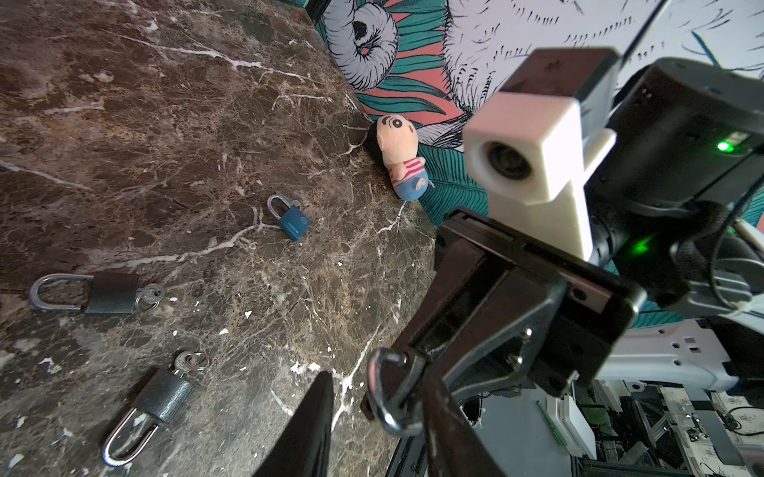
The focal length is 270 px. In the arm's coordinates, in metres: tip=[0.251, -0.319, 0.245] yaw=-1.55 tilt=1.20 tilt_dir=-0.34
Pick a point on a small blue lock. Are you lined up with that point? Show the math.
Small blue lock: pixel (293, 222)
Going straight down, the gripper lands at: (194, 411)
Offset right in the image ≈ 0.047 m
Offset up in the image ≈ 0.202 m
Image right, in the arm's axes = (cos(yaw), sin(yaw)) = (cos(-1.55), sin(-1.55)) = (0.021, -1.000)
Image up, in the arm's axes = (-sin(yaw), cos(yaw)) = (1.000, 0.021)
Move = offset right × image right + offset up × image up = 0.047 × (0.021, -1.000) + 0.202 × (1.000, 0.021) = (0.203, -0.043) m
Goal = tip + move = (0.251, -0.319) + (0.203, -0.043) = (0.454, -0.362) m
Distance to move = √(0.203² + (-0.043)²) = 0.208 m
Lined up (within 0.02 m)? 0.208 ≥ 0.02, so no
